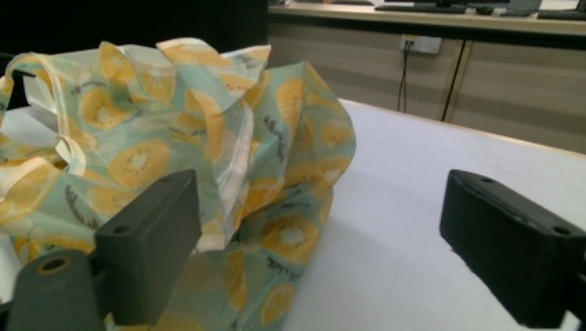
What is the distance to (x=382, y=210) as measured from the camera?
0.970 ft

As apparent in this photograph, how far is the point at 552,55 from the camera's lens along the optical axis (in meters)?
1.198

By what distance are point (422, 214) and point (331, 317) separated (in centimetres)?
14.3

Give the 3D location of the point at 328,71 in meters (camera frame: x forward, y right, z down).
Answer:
(1.645, 0.196, -0.516)

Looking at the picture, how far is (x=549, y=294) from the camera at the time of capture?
0.208 ft

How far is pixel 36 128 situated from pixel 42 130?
12mm

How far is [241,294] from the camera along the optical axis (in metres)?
0.190

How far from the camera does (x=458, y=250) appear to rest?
89mm

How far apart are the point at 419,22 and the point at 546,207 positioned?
926 mm

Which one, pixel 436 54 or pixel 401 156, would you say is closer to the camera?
pixel 401 156

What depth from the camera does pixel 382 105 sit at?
1.586m

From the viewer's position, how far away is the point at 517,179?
1.105 ft

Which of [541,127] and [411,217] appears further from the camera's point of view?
[541,127]

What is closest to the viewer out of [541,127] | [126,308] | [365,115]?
[126,308]

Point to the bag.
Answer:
[178, 138]

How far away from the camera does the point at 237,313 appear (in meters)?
0.184

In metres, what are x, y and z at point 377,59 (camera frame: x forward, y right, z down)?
(1.488, 0.424, -0.523)
